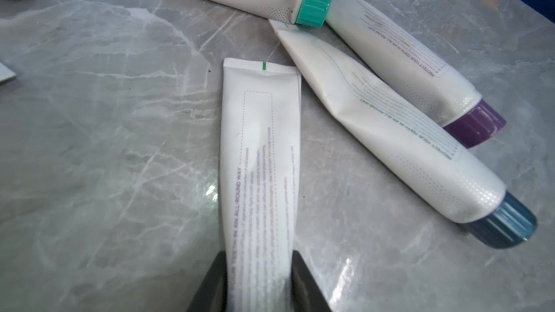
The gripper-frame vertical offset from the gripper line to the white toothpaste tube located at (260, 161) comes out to 2.9 cm up.
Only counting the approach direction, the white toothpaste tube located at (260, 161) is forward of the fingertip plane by 2.9 cm.
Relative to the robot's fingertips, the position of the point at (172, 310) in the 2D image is lower.
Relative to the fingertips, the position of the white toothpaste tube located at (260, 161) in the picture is higher.
